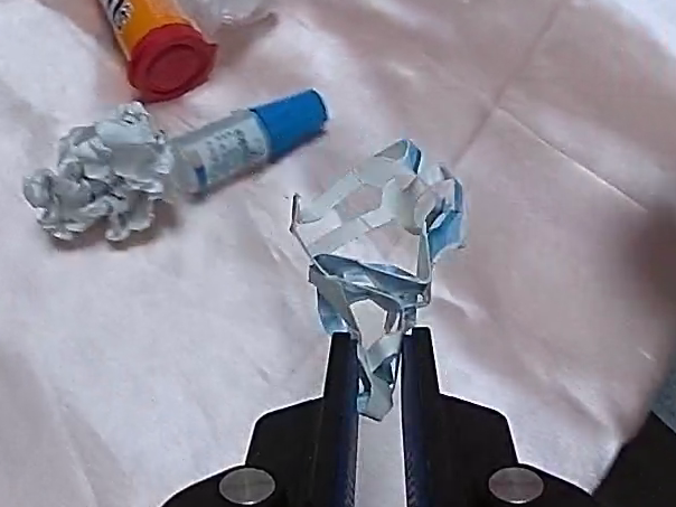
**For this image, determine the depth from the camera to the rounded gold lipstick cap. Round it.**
This image doesn't seem to have a rounded gold lipstick cap in it.

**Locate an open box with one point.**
I can't tell, because I don't see any open box.

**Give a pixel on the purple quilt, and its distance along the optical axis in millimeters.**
The camera can't see the purple quilt from here.

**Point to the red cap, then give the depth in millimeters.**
(171, 63), 238 millimeters

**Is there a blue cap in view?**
Yes.

